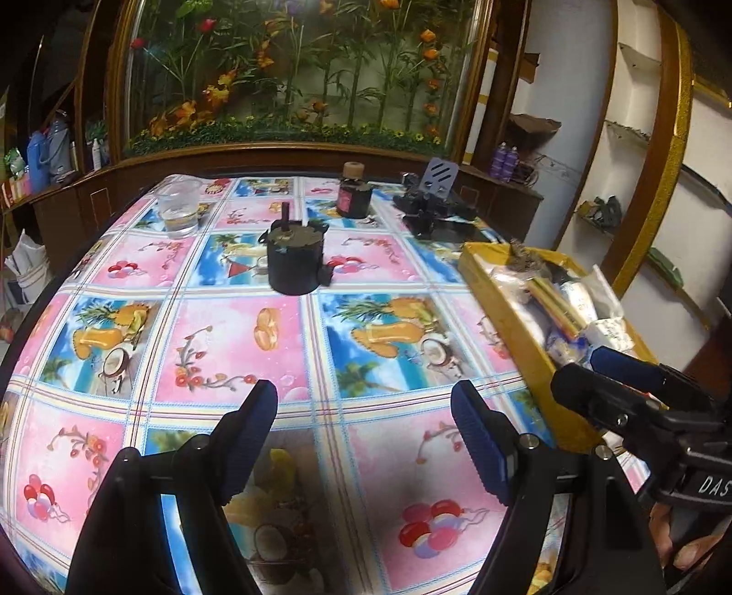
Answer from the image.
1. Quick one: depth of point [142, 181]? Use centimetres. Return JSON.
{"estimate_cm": 94.5}
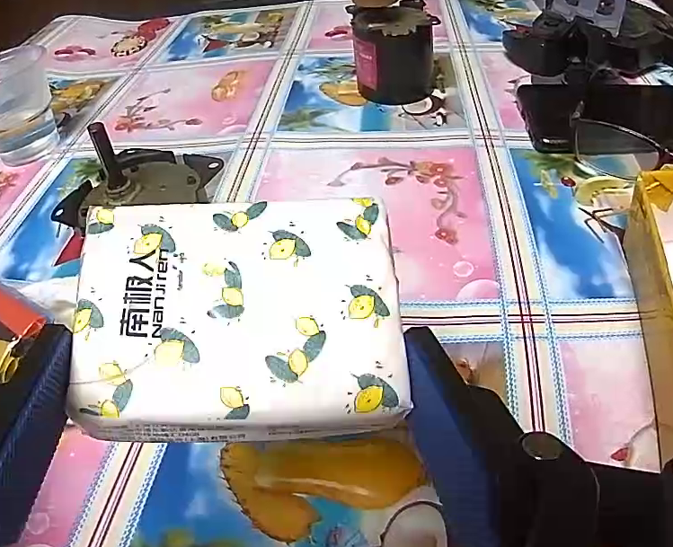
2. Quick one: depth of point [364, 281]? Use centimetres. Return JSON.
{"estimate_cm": 12.1}
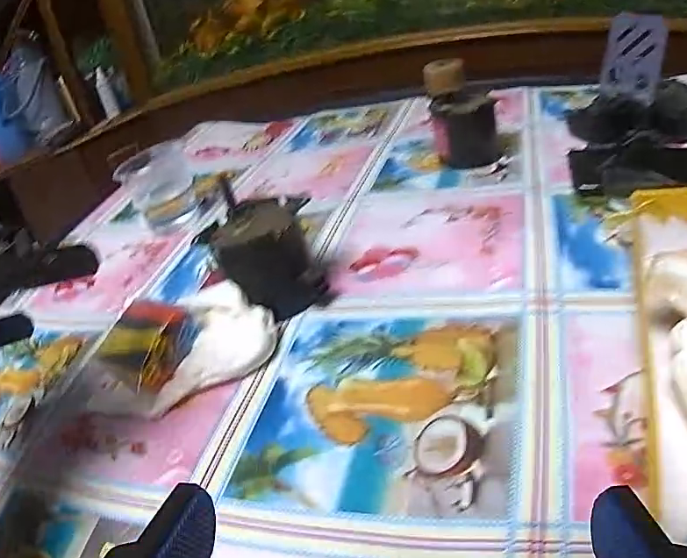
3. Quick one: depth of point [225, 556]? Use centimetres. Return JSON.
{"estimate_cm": 20.3}
